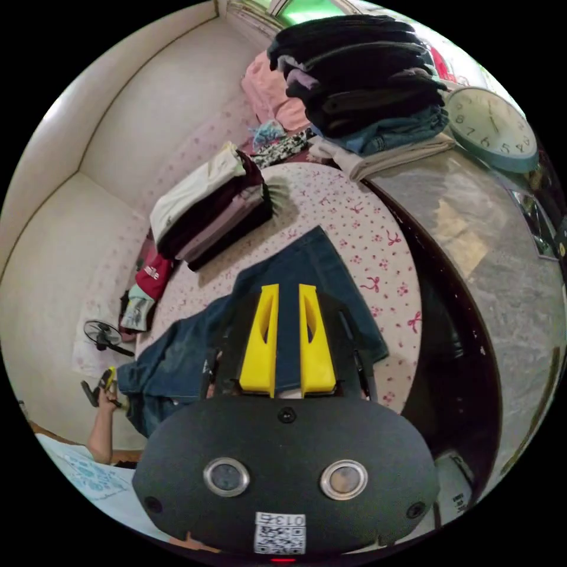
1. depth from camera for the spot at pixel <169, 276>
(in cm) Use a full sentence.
In this image, the depth of the spot at pixel <169, 276> is roughly 64.6 centimetres.
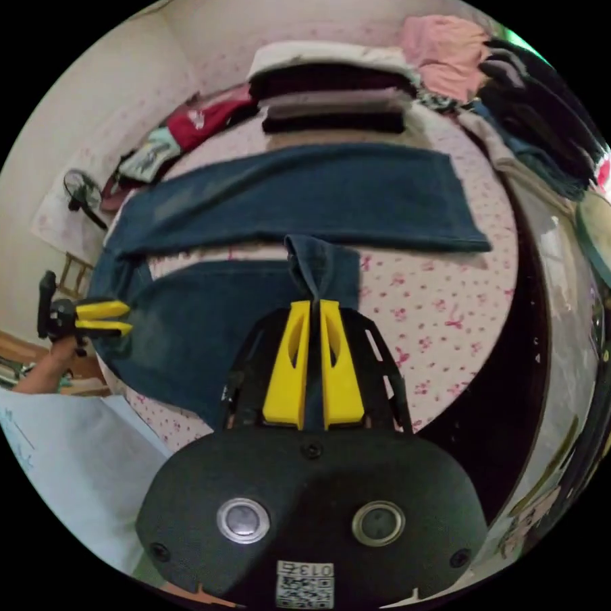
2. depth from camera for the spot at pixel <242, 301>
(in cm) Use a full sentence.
In this image, the depth of the spot at pixel <242, 301> is roughly 24.0 centimetres.
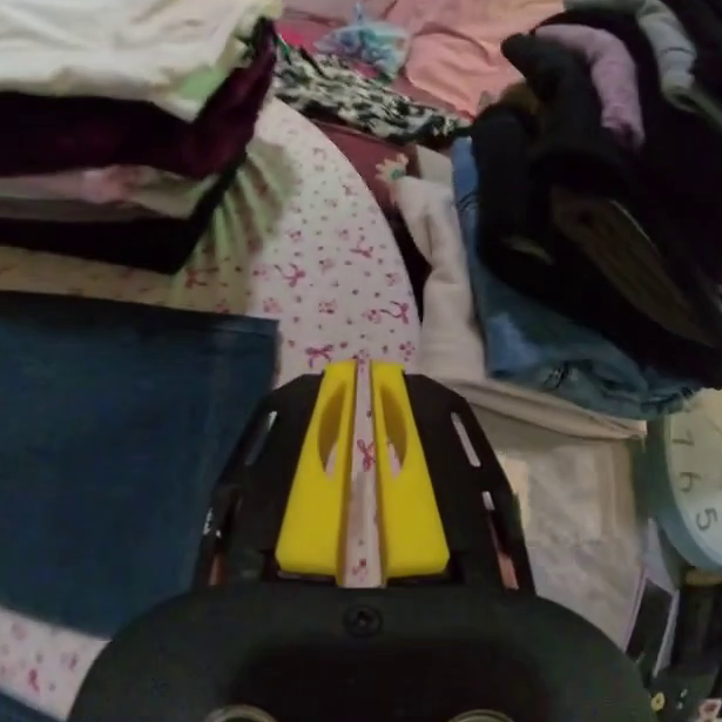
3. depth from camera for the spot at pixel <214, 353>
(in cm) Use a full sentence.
In this image, the depth of the spot at pixel <214, 353> is roughly 23.0 centimetres.
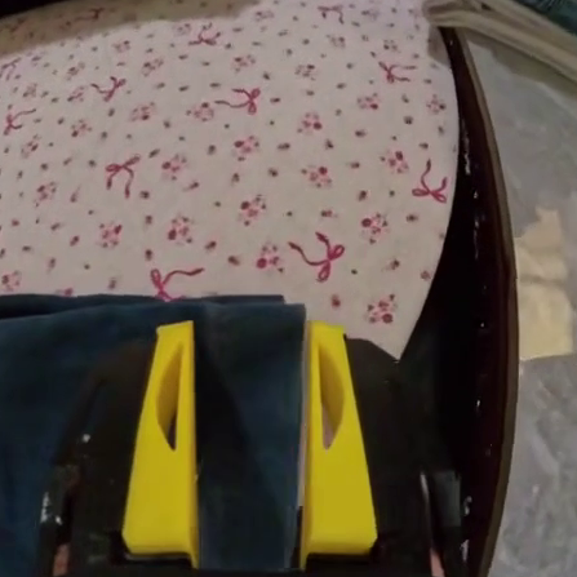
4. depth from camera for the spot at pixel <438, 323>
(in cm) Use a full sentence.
In this image, the depth of the spot at pixel <438, 323> is roughly 21.2 centimetres.
